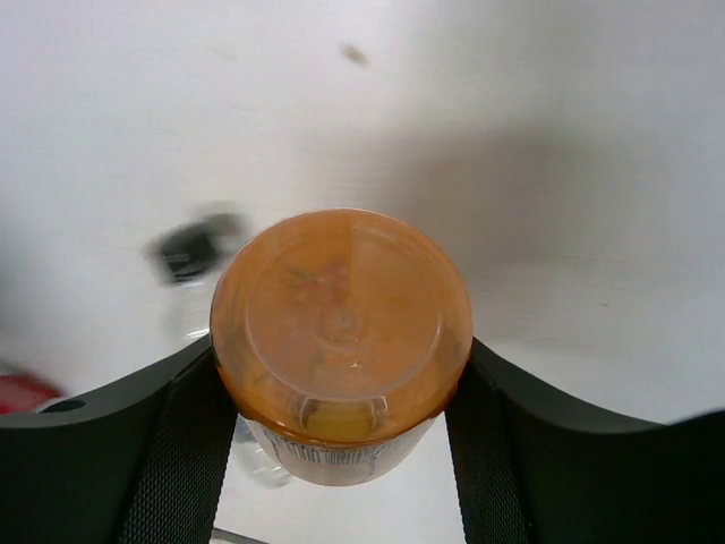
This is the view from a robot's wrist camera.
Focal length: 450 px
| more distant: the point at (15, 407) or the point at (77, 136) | The point at (15, 407) |
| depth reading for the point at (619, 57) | 135 millimeters |
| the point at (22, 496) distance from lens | 55 millimeters |
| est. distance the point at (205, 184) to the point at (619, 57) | 171 millimeters |
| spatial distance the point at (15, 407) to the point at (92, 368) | 93 millimeters |
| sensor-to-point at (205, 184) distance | 208 millimeters |
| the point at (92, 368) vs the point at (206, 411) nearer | The point at (206, 411) |
